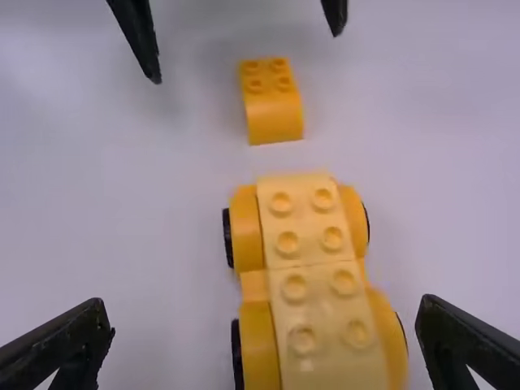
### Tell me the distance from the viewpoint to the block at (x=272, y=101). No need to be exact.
~7 in

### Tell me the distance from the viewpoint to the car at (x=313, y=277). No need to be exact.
~4 in

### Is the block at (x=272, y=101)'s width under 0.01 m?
Nope

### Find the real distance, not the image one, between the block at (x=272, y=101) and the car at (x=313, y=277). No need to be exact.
~4 in

